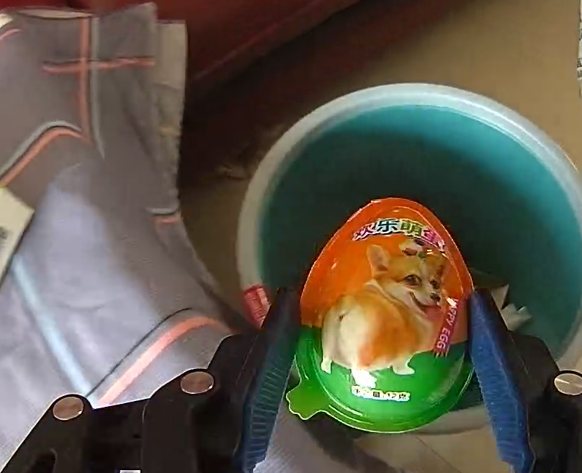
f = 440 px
Input: Find the depth of the teal bin at (573, 213).
[A] 13 cm [B] 26 cm [C] 7 cm
Output: [B]
Input: Estimate the real-world distance between the spot at (463, 8) and the egg-shaped toy pack at (386, 321).
[A] 158 cm [B] 77 cm [C] 110 cm [D] 226 cm
Output: [C]
Input: quick check: the cloth-covered table at (105, 299) or the spot at (539, 470) closer to cam?
[A] the spot at (539, 470) [B] the cloth-covered table at (105, 299)
Output: [A]
